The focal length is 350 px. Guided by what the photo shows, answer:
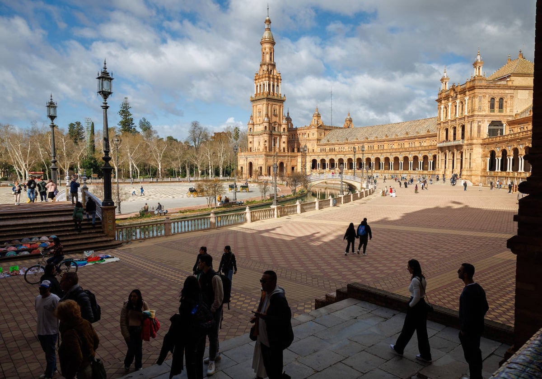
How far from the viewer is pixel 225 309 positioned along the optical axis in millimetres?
8297

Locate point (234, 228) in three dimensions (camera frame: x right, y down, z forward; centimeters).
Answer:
(-219, 233, 2105)

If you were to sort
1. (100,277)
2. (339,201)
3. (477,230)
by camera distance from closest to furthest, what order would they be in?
(100,277) → (477,230) → (339,201)

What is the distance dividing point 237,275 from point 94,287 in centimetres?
414

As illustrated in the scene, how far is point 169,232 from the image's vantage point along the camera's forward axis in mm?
18344

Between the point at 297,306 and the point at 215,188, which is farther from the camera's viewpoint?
the point at 215,188

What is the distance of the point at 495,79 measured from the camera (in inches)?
2335

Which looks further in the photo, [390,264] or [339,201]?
[339,201]

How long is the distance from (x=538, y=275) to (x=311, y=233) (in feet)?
47.7

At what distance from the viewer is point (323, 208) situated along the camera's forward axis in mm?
31109

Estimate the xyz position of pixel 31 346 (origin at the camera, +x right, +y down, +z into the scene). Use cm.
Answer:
(-446, 292, 649)

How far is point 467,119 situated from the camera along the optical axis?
57469mm

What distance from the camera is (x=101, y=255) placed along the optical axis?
13.2 m

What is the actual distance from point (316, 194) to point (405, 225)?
44.3 m

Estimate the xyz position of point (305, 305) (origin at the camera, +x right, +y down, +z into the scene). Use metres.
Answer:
(0.84, 2.86, 8.62)

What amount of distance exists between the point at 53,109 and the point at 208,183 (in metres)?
17.6

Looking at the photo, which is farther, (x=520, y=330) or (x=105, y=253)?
(x=105, y=253)

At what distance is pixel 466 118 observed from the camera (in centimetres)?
5769

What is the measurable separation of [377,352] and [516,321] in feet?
6.48

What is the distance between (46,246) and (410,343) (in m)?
13.3

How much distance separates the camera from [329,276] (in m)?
11.1

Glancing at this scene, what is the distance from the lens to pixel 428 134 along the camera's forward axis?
258ft

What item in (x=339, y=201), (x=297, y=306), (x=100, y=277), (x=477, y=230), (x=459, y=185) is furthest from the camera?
(x=459, y=185)
